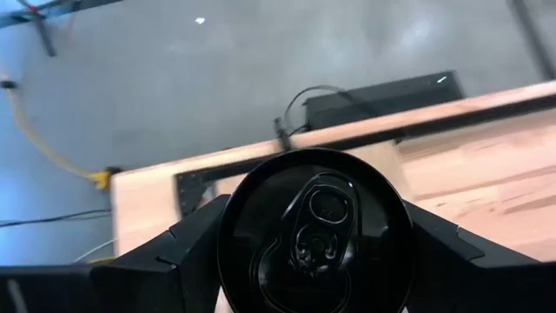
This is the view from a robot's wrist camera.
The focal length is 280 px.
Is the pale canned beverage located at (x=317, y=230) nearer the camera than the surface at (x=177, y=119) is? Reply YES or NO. YES
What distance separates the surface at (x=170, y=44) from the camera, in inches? 59.5
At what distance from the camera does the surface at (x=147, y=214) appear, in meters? 0.448
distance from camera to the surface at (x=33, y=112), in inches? 59.0
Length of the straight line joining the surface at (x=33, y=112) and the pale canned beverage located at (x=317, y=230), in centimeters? 197.1
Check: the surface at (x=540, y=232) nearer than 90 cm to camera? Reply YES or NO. YES
